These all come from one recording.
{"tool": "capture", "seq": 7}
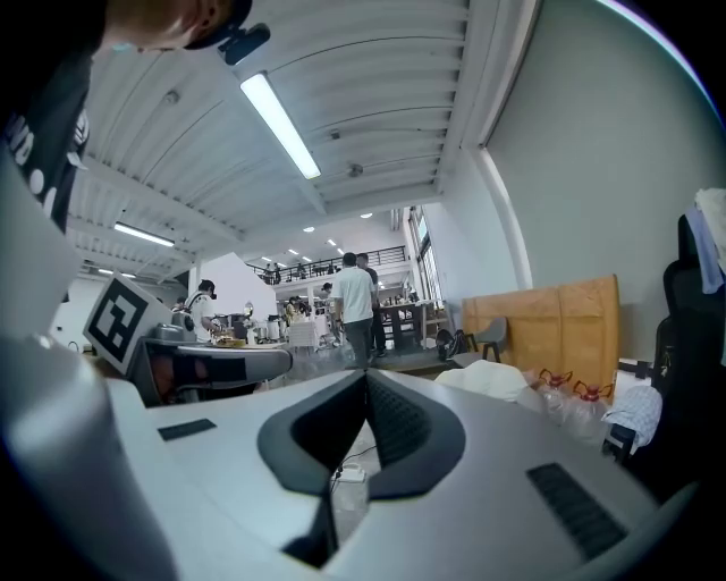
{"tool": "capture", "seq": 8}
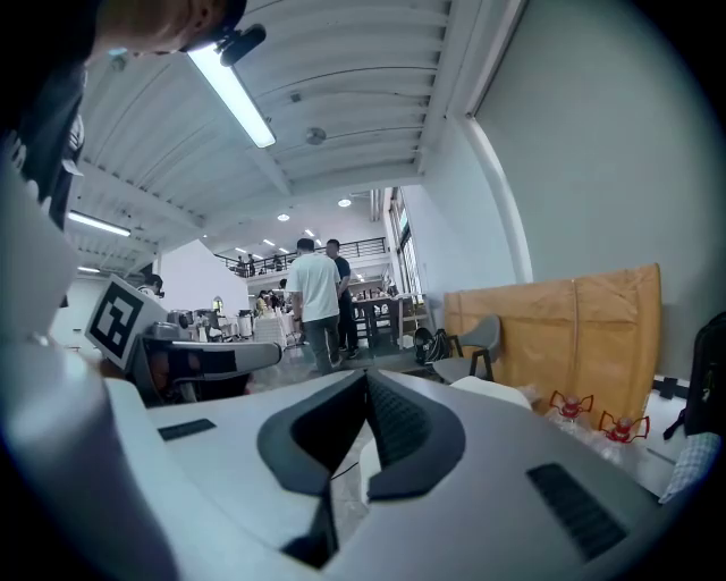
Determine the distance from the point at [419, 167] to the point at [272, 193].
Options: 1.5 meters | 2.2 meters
2.2 meters
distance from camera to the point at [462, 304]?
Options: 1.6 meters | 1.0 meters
1.6 meters
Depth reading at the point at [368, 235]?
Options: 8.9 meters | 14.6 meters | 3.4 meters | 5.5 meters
5.5 meters
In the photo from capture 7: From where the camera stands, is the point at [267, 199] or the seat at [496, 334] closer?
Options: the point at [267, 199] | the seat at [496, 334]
the seat at [496, 334]
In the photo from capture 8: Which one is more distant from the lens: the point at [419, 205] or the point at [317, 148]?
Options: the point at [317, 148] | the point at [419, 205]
the point at [419, 205]
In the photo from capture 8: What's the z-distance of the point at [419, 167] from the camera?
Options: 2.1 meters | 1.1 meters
2.1 meters
